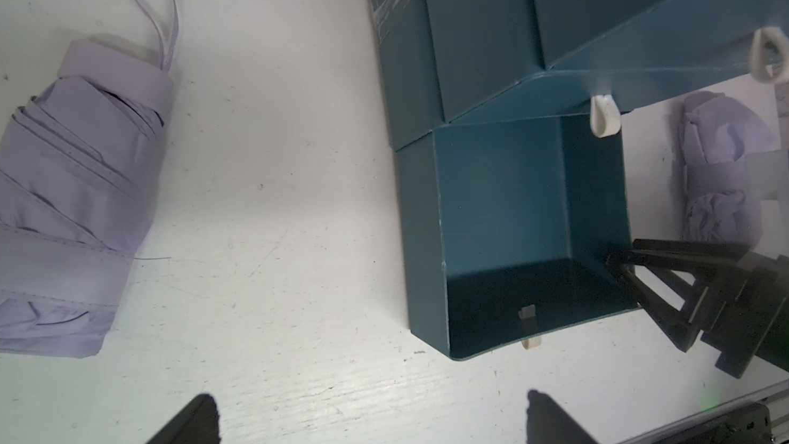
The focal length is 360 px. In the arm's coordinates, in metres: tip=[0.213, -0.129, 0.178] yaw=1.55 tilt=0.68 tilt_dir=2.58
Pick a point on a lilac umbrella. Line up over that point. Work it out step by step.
Lilac umbrella: at (28, 295)
Spot straight below the gripper: (286, 310)
Error right in the image ≈ -0.129 m
Error up in the image ≈ 0.021 m
Image right, in the arm's axes = (cos(yaw), sin(yaw)) = (cos(1.55), sin(1.55)) = (0.021, 1.000)
Image up, in the arm's axes = (-sin(yaw), cos(yaw)) = (-1.000, 0.021)
Move = error right × image right + error up × image up = -0.129 × (0.021, 1.000) + 0.021 × (-1.000, 0.021) = (-0.024, -0.129) m
Target = tip + move = (0.213, -0.129) + (-0.024, -0.129) = (0.189, -0.258) m
Length of the move = √((-0.024)² + (-0.129)²) = 0.131 m
Lined up before the move (within 0.02 m)? 0.131 ≥ 0.02, so no
